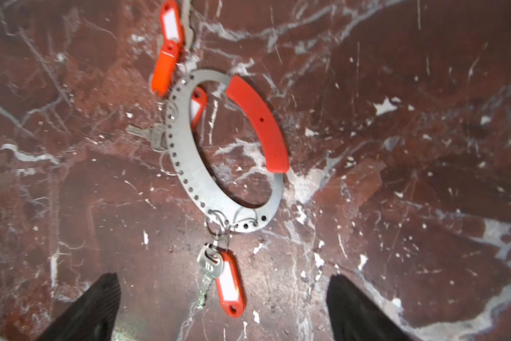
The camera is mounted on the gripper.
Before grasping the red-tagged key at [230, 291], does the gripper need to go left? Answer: Nope
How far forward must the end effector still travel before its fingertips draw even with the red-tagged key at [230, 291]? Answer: 2.7 in
